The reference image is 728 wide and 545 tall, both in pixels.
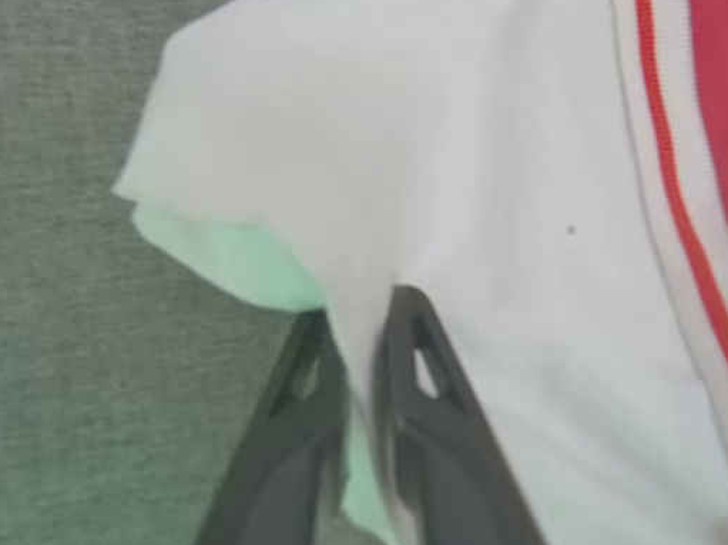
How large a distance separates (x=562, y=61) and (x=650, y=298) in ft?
0.179

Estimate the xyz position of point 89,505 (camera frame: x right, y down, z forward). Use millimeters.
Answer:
(-52, 44, 138)

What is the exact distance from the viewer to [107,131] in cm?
14.3

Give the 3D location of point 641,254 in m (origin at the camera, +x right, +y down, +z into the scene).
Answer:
(0.060, -0.004, 0.150)

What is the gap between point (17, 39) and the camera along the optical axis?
0.141 meters

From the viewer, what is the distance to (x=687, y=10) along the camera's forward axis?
16.3cm

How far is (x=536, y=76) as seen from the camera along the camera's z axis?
14.8cm

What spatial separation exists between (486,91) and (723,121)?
0.064 m

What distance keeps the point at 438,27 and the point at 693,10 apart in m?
0.071

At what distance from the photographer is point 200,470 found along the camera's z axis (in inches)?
5.60

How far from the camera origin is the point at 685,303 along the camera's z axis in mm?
145

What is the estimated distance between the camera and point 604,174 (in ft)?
0.494

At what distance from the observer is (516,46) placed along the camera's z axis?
0.484ft

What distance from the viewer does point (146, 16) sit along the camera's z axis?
147mm

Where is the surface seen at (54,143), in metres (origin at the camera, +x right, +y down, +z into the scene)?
(-0.063, -0.026, 0.141)
